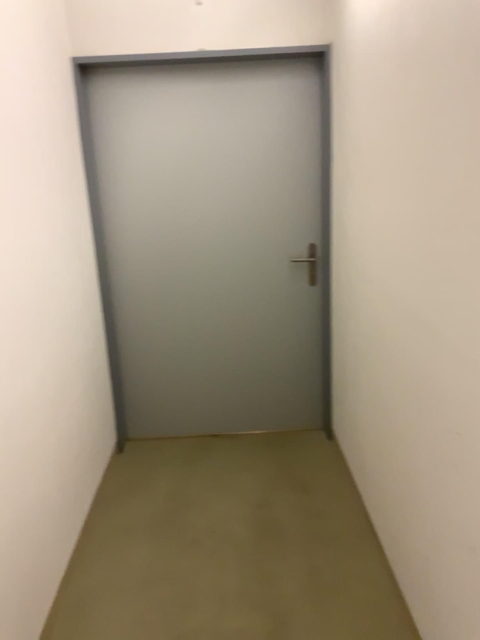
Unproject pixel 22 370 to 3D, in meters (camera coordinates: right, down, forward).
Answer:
(-0.68, 0.18, 1.70)

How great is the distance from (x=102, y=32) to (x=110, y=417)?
6.17ft

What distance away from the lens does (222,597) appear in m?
1.94

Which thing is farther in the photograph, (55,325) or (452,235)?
(55,325)

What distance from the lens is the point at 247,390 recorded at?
10.0 feet

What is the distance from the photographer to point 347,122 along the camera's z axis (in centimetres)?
231

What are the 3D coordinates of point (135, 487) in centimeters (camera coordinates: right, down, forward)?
(-51, 85, 262)

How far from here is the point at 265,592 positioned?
1.95 m

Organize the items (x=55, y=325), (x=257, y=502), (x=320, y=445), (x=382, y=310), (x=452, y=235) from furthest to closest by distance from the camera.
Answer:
(x=320, y=445)
(x=257, y=502)
(x=55, y=325)
(x=382, y=310)
(x=452, y=235)

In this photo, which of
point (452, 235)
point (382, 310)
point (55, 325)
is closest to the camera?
point (452, 235)

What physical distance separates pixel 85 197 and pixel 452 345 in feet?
6.36

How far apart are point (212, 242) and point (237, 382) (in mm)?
807

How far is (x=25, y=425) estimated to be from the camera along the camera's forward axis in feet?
5.51

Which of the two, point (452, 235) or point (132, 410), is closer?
point (452, 235)

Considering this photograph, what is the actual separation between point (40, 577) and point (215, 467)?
44.6 inches

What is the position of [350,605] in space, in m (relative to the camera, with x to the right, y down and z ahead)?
(0.39, 1.02, 1.88)

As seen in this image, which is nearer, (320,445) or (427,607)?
(427,607)

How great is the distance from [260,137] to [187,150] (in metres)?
0.37

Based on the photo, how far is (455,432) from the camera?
1.35 m

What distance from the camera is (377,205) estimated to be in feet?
6.26

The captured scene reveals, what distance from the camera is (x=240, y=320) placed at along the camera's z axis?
295 centimetres

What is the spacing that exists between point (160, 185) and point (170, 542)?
1.70 m

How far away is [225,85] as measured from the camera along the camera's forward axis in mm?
2635
